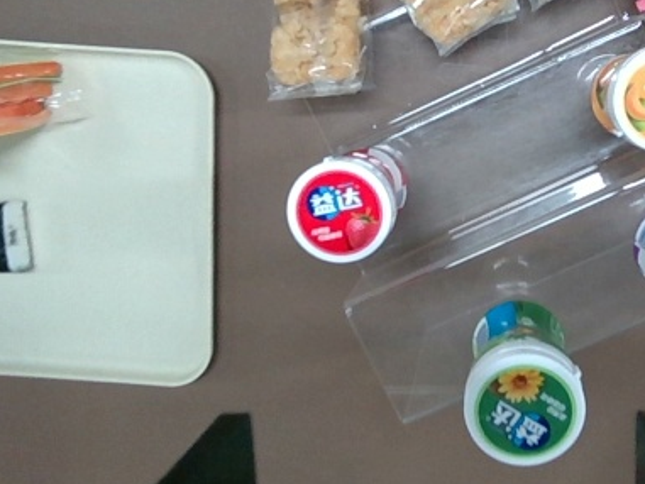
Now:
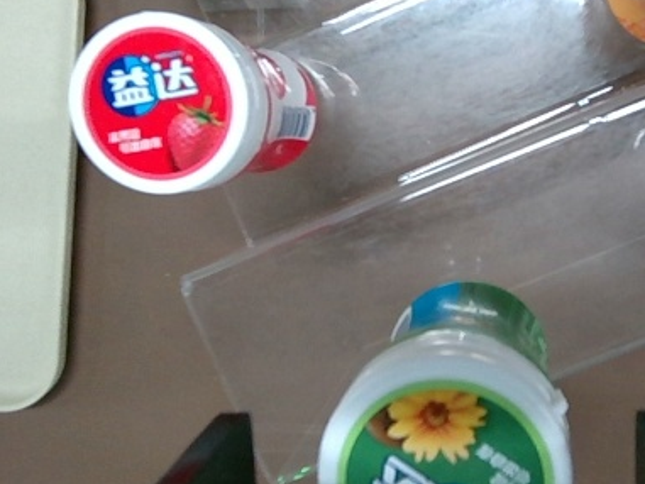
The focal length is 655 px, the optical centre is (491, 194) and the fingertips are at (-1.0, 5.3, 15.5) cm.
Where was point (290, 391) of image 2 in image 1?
[412, 367]
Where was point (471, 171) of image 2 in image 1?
[517, 235]
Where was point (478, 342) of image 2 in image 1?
[535, 344]
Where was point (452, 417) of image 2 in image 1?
[528, 381]
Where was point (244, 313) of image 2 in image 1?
[383, 323]
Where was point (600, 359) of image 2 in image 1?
[595, 340]
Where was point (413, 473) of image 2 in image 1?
[511, 408]
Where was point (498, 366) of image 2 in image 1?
[547, 356]
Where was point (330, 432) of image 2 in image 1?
[468, 392]
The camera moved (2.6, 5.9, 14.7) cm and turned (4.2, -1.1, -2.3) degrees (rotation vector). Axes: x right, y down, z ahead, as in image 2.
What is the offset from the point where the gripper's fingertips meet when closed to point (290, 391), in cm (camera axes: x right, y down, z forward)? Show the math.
Match in image 1: (412, 367)
Lens distortion: small
Without the rotation = (412, 367) rotated by (-4.2, 1.1, 2.3) degrees = (415, 416)
Disparity in x = 415 - 290 = 125 px
Pixels from centre = 415 - 491 = -76 px
Depth = (focal length × move right - pixels from centre × move ahead) / disparity = (655 × 2.6 - (-76) × 14.7) / 125 = (1703 - (-1117.2)) / 125 = 2820.2 / 125 = 22.6 cm
Right of the camera = (x - centre x) × depth / focal length = (290 - 491) × 22.6 / 655 = -6.9 cm
Down from the camera = (y - centre y) × depth / focal length = (391 - 194) × 22.6 / 655 = 6.8 cm
Offset = (right, down, depth) - fingertips = (-6.9, 6.8, 22.6) - (-1.0, 5.3, 15.5) = (-5.9, 1.5, 7.1) cm
Is that point where the fingertips would close? no
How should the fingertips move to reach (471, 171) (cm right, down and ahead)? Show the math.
Match in image 1: (517, 235)
Lens distortion: small
Without the rotation = (517, 235) rotated by (-4.2, 1.1, 2.3) degrees = (527, 285)
Disparity in y = 285 - 171 = 114 px
Pixels from centre = 285 - 194 = 91 px
Depth = (focal length × move down - pixels from centre × move ahead) / disparity = (655 × 5.9 - 91 × 14.7) / 114 = (3864.5 - 1337.7) / 114 = 2526.8 / 114 = 22.2 cm
Right of the camera = (x - centre x) × depth / focal length = (471 - 491) × 22.2 / 655 = -0.7 cm
Down from the camera = (y - centre y) × depth / focal length = (171 - 194) × 22.2 / 655 = -0.8 cm
Offset = (right, down, depth) - fingertips = (-0.7, -0.8, 22.2) - (-1.0, 5.3, 15.5) = (0.3, -6.1, 6.7) cm
Is that point where the fingertips would close? no
